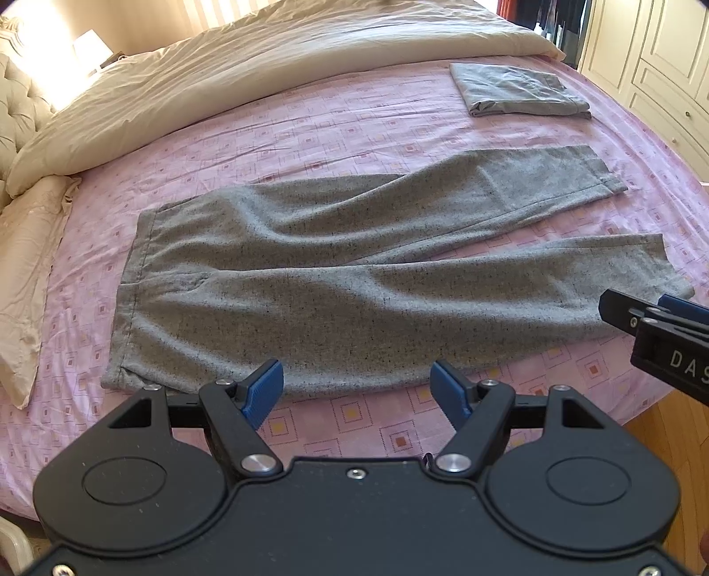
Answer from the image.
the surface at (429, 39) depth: 649 mm
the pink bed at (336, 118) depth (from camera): 563 mm
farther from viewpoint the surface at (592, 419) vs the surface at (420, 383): the surface at (420, 383)
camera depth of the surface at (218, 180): 509 mm
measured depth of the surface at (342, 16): 814 mm
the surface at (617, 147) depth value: 472 mm
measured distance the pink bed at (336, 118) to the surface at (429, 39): 396 mm
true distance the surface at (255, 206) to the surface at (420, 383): 323 mm
